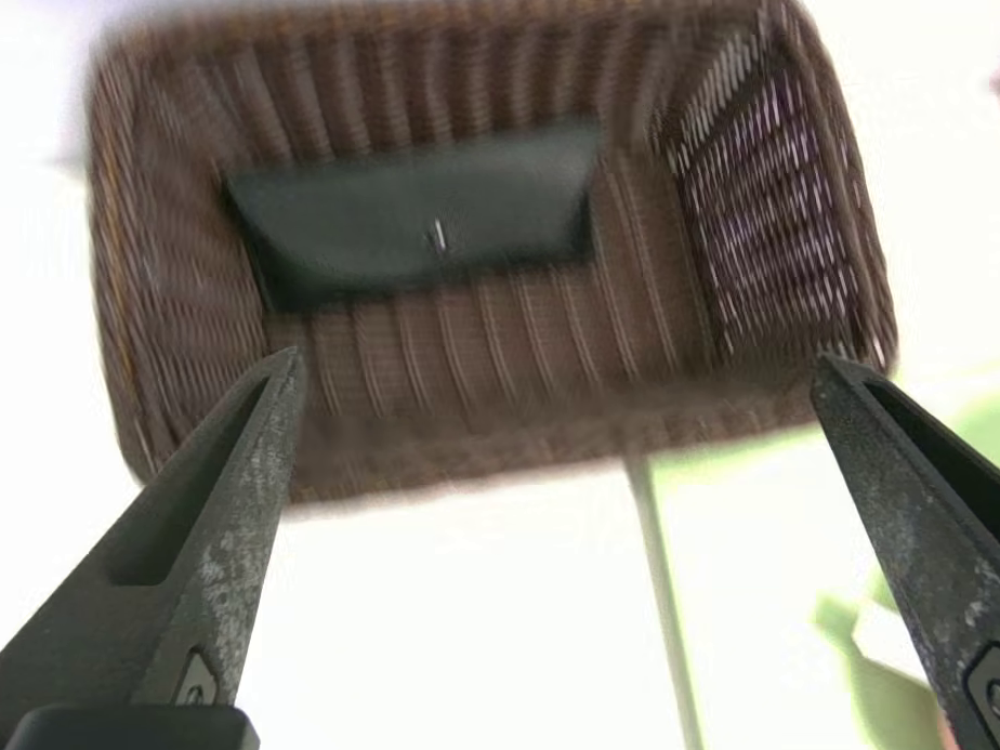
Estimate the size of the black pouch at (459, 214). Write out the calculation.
True span: about 16.2 cm
Edges: (248, 246), (587, 195)
Span in pixels = sqrt((587 - 248)^2 + (246 - 195)^2) = 343 px
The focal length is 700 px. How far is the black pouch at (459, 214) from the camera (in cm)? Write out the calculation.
Depth = focal length * true span / span in pixels = 700 * 16.2 / 343 = 33.1 cm
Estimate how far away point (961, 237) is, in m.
0.405
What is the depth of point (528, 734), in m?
0.325
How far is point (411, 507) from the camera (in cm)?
34.4
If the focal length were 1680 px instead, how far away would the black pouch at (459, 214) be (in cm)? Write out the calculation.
Depth = focal length * true span / span in pixels = 1680 * 16.2 / 343 = 79.3 cm
